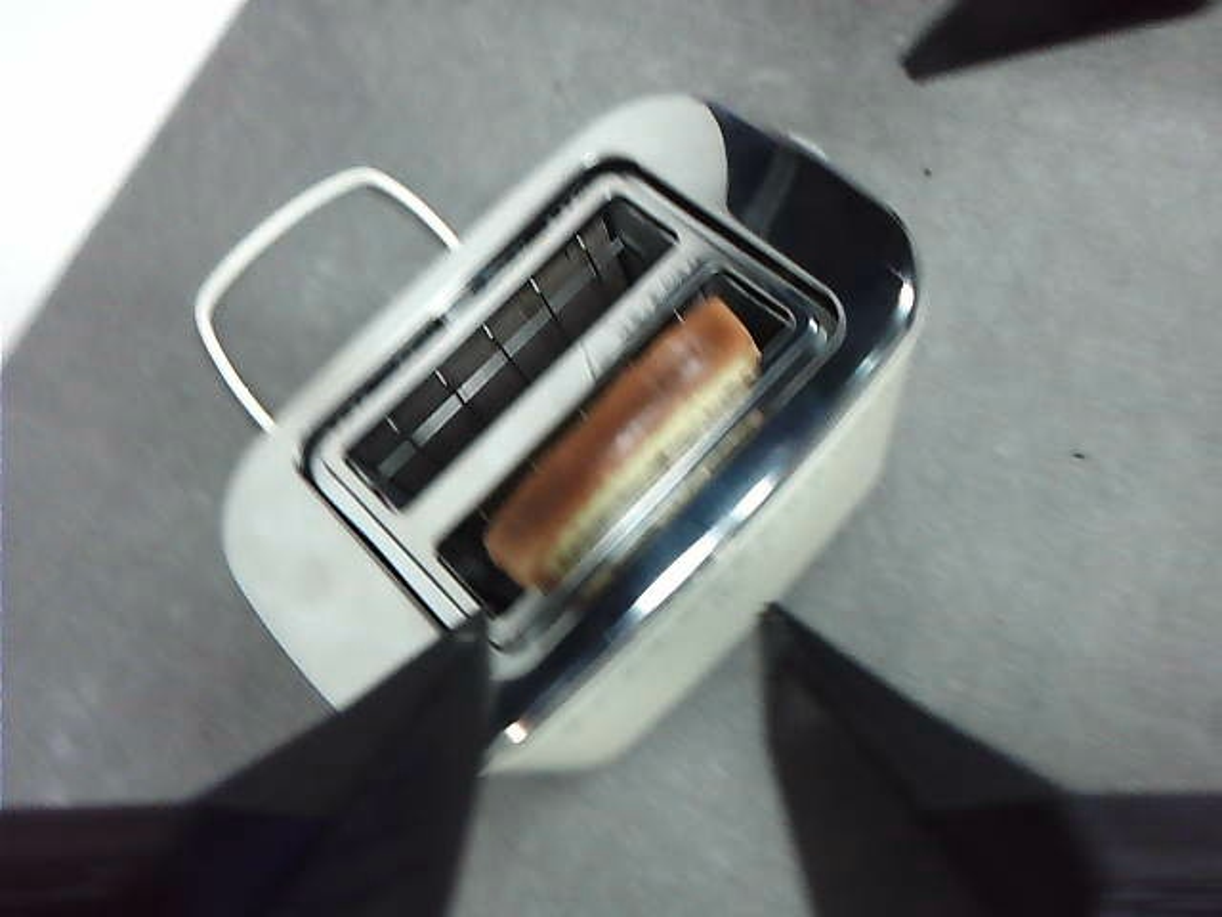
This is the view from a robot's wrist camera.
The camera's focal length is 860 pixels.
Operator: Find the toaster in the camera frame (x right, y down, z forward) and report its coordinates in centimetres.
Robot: [-8.9, 1.1, 29.9]
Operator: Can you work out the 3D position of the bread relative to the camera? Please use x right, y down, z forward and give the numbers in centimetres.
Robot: [2.1, -2.7, 25.5]
